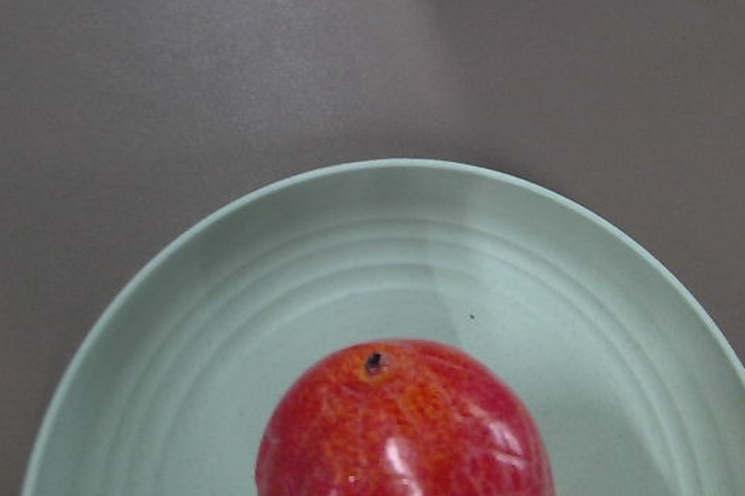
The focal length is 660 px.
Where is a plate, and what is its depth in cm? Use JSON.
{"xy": [471, 257], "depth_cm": 22.5}
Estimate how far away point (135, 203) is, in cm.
23.1
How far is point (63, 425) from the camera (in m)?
0.186
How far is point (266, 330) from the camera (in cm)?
21.8
